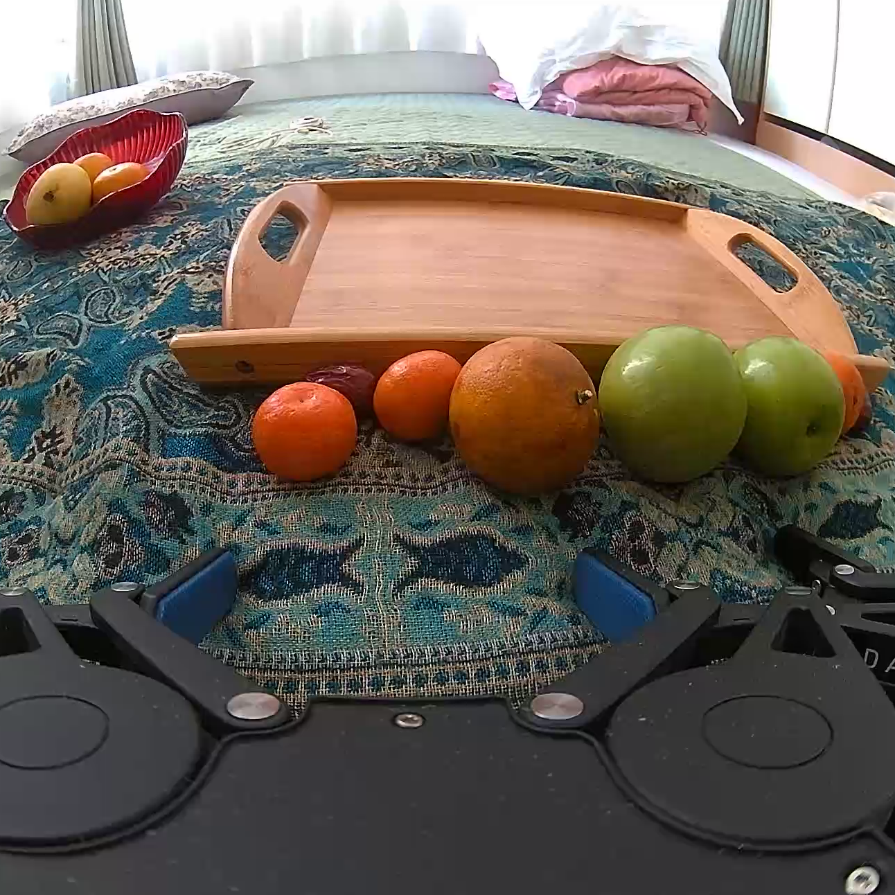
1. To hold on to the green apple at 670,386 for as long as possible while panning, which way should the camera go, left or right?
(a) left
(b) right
(b)
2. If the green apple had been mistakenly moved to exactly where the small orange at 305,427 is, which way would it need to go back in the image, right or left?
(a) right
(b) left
(a)
